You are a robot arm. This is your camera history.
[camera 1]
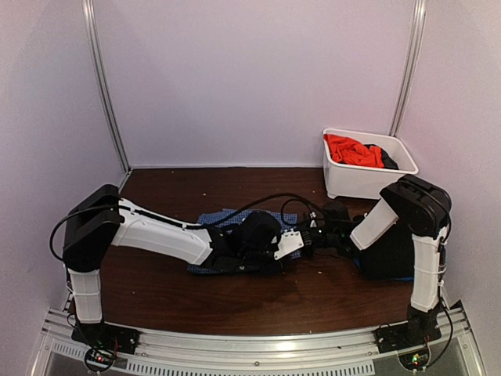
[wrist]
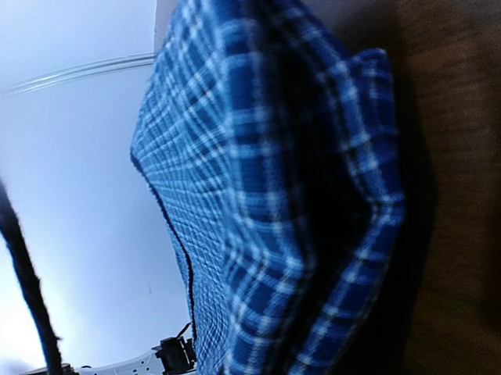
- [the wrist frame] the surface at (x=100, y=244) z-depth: 64.7 cm
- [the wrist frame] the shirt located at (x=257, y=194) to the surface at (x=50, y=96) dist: 85.6 cm
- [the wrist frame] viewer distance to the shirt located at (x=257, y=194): 5.1 cm
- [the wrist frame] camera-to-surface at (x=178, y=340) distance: 52.1 cm
